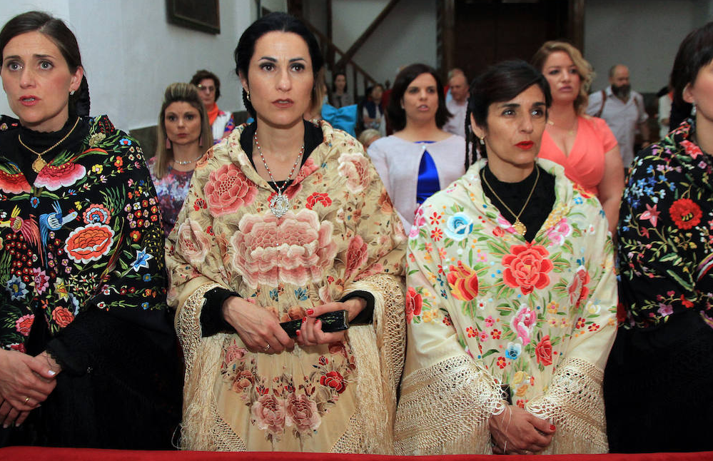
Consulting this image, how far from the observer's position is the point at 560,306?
5.98 feet

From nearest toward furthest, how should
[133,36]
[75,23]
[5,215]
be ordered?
[5,215] → [75,23] → [133,36]

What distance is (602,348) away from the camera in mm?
1797

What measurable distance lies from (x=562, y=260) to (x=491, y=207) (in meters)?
0.26

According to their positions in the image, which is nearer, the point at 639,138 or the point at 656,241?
the point at 656,241

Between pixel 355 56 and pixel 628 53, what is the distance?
21.9ft

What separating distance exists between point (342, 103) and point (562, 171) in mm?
10574

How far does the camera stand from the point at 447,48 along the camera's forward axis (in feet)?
42.8

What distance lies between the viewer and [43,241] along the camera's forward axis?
1770mm

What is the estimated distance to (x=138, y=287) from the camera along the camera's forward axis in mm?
1804

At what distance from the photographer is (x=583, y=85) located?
3.04 metres

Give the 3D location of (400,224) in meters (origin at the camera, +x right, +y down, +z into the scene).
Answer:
(0.14, -0.02, 2.02)

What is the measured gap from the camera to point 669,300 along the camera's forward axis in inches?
69.3

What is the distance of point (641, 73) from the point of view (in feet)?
49.3

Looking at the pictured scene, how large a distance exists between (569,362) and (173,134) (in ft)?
8.57

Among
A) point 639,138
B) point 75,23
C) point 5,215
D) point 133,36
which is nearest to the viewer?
point 5,215

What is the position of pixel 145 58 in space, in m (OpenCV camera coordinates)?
(-1.91, -1.56, 5.63)

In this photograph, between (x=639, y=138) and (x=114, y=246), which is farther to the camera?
(x=639, y=138)

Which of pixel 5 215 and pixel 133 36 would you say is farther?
pixel 133 36

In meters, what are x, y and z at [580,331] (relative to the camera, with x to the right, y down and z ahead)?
(0.66, 0.30, 1.83)

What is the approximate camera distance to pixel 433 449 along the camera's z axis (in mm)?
1805

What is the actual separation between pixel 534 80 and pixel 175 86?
2307 millimetres

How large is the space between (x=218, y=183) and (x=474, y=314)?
2.87 feet
